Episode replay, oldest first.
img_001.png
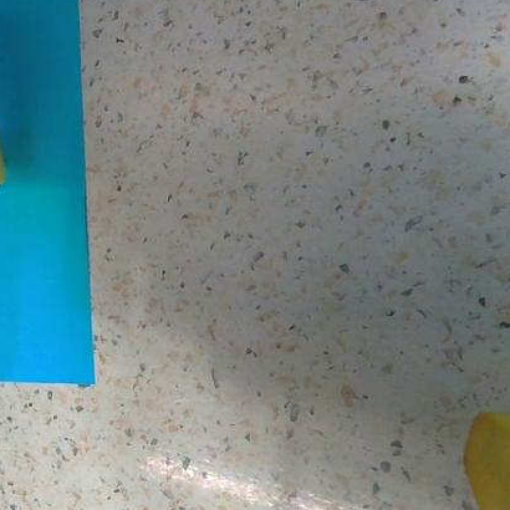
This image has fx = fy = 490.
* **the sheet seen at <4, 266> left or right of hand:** Left
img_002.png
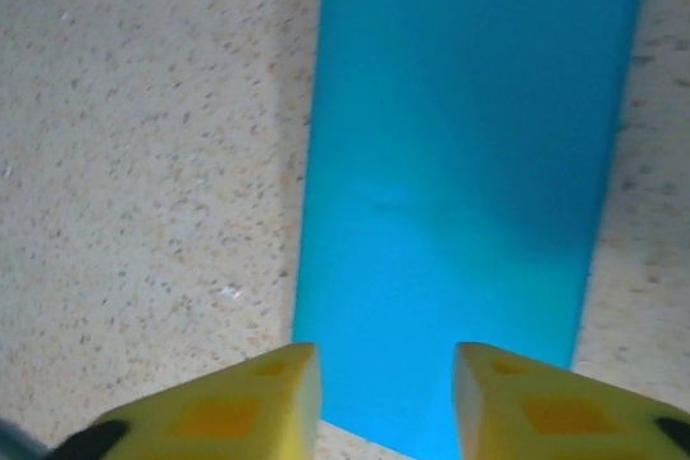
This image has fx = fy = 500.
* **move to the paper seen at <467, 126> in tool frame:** Right 2.6 centimetres, then up 1.8 centimetres, then forward 8.1 centimetres
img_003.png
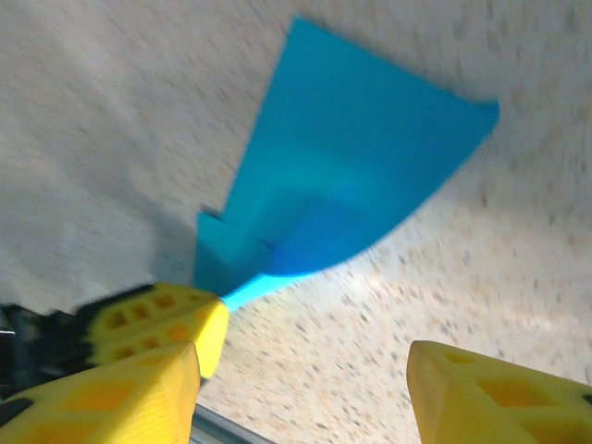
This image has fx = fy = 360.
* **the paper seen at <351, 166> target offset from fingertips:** Right 2.2 centimetres, then up 2.6 centimetres, then forward 8.4 centimetres
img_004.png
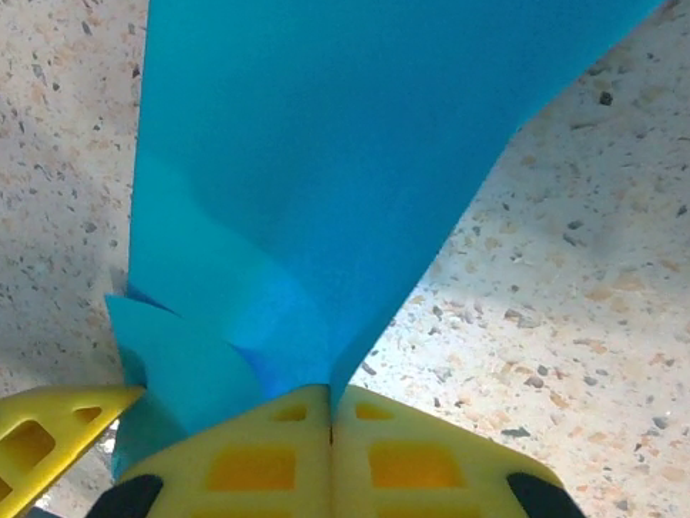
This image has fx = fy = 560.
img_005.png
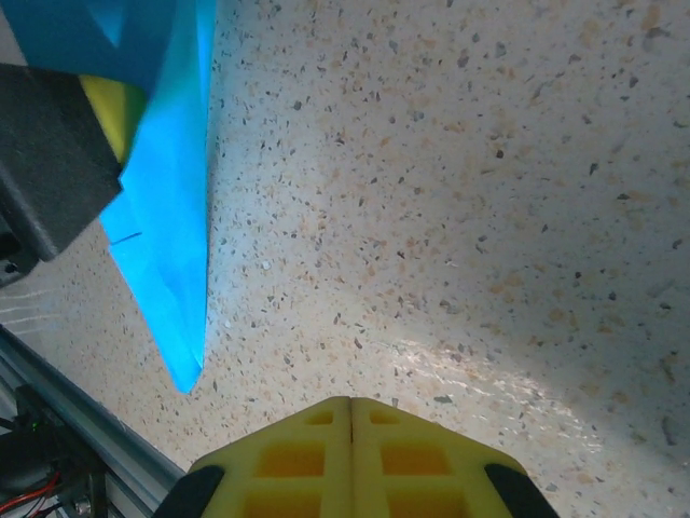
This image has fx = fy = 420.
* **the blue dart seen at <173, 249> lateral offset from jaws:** Left 7.9 centimetres
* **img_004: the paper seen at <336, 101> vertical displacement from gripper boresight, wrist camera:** Up 4.4 centimetres
